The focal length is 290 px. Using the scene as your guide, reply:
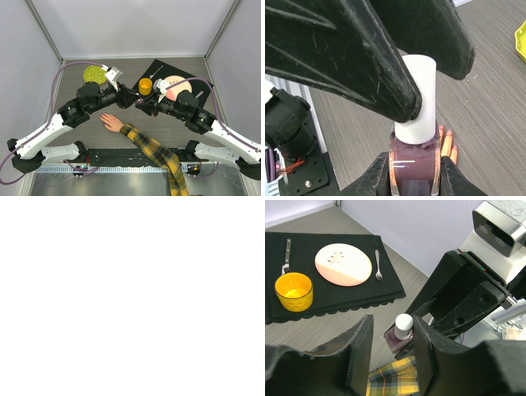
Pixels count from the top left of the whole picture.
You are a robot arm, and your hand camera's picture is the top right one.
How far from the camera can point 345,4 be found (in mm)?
89

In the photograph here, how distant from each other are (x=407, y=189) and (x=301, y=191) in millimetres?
455

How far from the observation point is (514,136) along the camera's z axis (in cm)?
50.2

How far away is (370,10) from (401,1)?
0.126 ft

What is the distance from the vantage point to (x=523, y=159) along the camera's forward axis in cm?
47.0

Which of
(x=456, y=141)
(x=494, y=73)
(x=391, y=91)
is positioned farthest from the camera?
(x=494, y=73)

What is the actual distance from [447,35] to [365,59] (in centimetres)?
4.3

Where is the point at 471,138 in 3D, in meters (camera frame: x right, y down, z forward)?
(0.138, 0.072, 0.519)

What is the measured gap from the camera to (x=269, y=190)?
0.535m

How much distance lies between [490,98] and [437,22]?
477mm

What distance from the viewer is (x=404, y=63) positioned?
3.85 inches

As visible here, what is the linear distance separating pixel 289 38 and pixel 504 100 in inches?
20.18

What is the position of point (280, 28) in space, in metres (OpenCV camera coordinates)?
(-0.040, -0.024, 0.110)

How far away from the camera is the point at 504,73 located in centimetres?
60.1

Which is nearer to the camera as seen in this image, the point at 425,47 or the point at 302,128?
the point at 425,47

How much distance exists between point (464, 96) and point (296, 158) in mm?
341

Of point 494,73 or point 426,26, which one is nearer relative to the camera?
point 426,26

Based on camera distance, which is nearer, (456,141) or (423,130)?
(423,130)

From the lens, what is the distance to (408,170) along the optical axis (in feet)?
0.347

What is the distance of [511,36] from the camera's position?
66.6 centimetres

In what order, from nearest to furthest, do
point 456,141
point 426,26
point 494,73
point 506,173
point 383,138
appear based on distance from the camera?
point 426,26 → point 506,173 → point 456,141 → point 383,138 → point 494,73

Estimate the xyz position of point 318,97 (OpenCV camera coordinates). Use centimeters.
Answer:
(-16.7, 0.0, 66.5)

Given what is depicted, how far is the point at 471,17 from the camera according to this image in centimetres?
73.9
